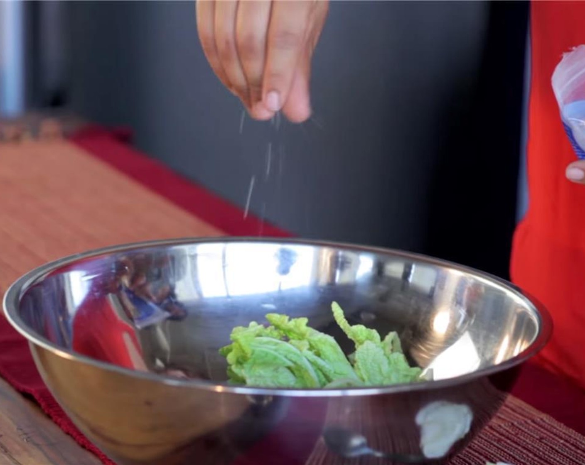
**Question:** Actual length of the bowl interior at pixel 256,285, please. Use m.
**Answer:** approx. 0.338 meters

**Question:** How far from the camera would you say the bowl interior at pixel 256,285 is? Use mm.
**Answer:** approx. 995 millimeters

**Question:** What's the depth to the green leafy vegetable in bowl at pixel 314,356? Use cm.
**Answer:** approx. 88.8 centimeters

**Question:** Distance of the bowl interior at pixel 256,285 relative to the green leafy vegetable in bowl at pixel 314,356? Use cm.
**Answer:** approx. 11.9 centimeters

